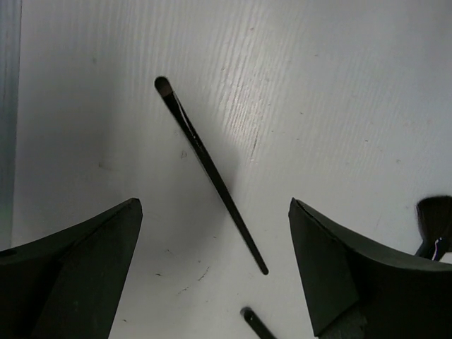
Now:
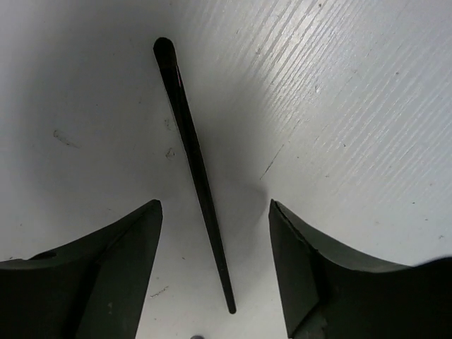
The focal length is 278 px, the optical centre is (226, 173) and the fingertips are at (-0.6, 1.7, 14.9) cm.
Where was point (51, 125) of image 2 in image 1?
[95, 159]
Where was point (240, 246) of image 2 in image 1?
[254, 212]
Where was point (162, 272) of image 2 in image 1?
[201, 255]
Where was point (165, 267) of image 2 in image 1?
[202, 249]
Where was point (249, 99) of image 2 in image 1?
[226, 100]
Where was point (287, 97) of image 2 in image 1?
[251, 92]
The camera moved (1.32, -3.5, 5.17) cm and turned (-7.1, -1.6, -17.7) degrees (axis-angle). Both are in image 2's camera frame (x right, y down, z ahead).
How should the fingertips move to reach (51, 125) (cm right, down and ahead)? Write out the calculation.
In image 1: (95, 159)
Lens distortion: small
Corrected for the turn = (95, 159) rotated by (7.1, 1.6, 17.7) degrees = (117, 86)
Parallax in x = 117 - 51 = 66 px
Pixels from centre = 117 - 226 = -109 px
Depth = (focal length × move right - pixels from centre × move ahead) / parallax = (278 × 1.32 - (-109) × 5.17) / 66 = (366.96 - (-563.53)) / 66 = 930.49 / 66 = 14.1 cm
Right of the camera = (x - centre x) × depth / focal length = (51 - 226) × 14.1 / 278 = -8.9 cm
Down from the camera = (y - centre y) × depth / focal length = (125 - 173) × 14.1 / 278 = -2.4 cm
Offset = (right, down, depth) - fingertips = (-8.9, -2.4, 14.1) - (-0.6, 1.7, 14.9) = (-8.3, -4.1, -0.8) cm
Between the fingers? no
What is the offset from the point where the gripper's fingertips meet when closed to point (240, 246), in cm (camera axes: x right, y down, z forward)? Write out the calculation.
In image 1: (254, 212)
Lens distortion: small
Corrected for the turn = (254, 212) rotated by (7.1, 1.6, 17.7) degrees = (254, 186)
Parallax in y = 186 - 246 = -60 px
Pixels from centre = 186 - 173 = 13 px
Depth = (focal length × move down - pixels from centre × move ahead) / parallax = (278 × (-3.5) - 13 × 5.17) / (-60) = (-973 - 67.21) / (-60) = -1040.21 / (-60) = 17.3 cm
Right of the camera = (x - centre x) × depth / focal length = (240 - 226) × 17.3 / 278 = 0.9 cm
Down from the camera = (y - centre y) × depth / focal length = (246 - 173) × 17.3 / 278 = 4.5 cm
Offset = (right, down, depth) - fingertips = (0.9, 4.5, 17.3) - (-0.6, 1.7, 14.9) = (1.5, 2.8, 2.4) cm
Between the fingers? no
